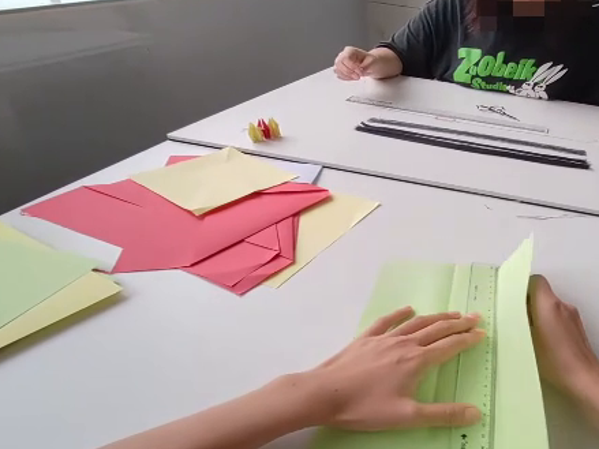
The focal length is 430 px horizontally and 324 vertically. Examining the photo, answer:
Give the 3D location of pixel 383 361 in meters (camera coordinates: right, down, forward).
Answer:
(0.059, 0.135, 0.314)

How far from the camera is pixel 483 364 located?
1.096 feet

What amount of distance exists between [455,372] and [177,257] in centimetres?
32.3

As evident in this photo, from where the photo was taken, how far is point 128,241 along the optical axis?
0.55m

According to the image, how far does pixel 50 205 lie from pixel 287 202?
0.26 metres

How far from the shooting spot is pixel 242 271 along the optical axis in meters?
0.48

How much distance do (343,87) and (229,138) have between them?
0.35m

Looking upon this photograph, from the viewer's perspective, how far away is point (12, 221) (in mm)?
604

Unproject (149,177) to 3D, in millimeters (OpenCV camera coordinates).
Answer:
(-178, -78, 675)

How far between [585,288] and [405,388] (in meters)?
0.25

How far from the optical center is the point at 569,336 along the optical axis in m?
0.28

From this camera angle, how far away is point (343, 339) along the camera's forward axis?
1.312ft

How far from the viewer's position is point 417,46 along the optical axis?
1.01 meters

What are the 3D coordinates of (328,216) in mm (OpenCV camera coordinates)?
(38, -14, 558)

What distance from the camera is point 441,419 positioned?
0.929 ft

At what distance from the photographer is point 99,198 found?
636mm
